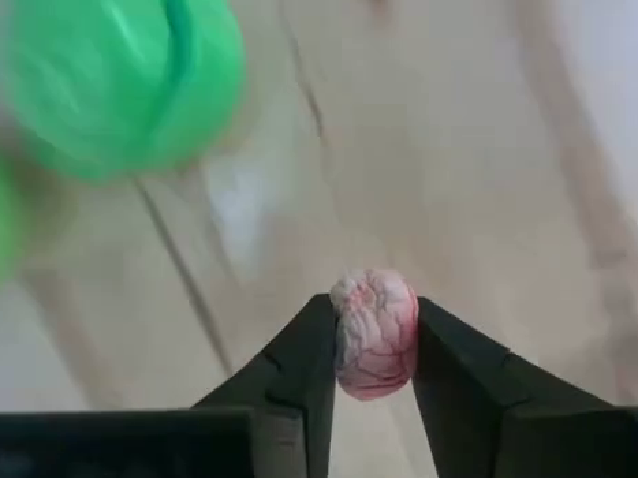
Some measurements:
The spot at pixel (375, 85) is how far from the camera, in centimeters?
13.0 centimeters.
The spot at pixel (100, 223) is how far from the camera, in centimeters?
13.4 centimeters.
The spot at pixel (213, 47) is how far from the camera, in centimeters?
9.2 centimeters.
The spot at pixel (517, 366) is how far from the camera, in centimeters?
6.9 centimeters.
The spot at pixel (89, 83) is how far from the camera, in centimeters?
8.6 centimeters.
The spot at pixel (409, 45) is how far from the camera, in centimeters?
12.9 centimeters.
